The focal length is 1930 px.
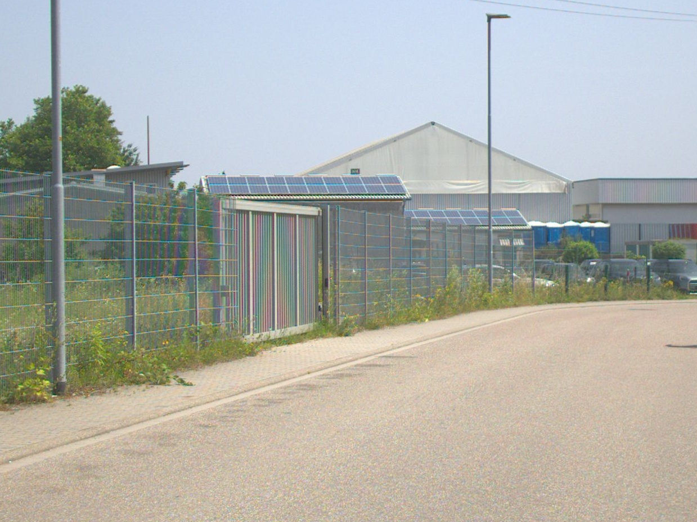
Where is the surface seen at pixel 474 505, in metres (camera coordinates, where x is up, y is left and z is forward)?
(-1.43, -0.74, 11.30)

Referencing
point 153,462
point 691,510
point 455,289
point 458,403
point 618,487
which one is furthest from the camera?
point 455,289

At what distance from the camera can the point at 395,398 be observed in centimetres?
1889

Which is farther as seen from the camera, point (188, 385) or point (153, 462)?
point (188, 385)

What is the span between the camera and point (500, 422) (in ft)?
54.3

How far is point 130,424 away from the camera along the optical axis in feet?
50.8

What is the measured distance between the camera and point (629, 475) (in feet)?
42.4

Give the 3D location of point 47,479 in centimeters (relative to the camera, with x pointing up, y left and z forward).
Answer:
(-138, 192, 1230)

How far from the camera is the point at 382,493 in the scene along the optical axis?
11.8 metres

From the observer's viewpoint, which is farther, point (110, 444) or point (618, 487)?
point (110, 444)

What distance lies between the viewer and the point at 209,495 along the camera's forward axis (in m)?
11.6

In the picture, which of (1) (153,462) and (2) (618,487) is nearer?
(2) (618,487)

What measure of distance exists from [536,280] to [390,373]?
32333 mm

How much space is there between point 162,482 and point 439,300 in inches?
1074

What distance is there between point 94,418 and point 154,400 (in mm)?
1952

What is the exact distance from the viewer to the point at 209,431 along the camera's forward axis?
1534cm

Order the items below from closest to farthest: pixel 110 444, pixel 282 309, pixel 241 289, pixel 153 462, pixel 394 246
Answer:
pixel 153 462 → pixel 110 444 → pixel 241 289 → pixel 282 309 → pixel 394 246

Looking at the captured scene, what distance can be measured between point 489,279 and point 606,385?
82.0 ft

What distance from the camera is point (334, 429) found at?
51.7 feet

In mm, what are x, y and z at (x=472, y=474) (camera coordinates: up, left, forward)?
(-1414, -824, 12830)

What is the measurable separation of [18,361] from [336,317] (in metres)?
14.5

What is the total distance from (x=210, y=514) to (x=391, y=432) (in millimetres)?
4912

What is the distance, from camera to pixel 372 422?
1636 centimetres
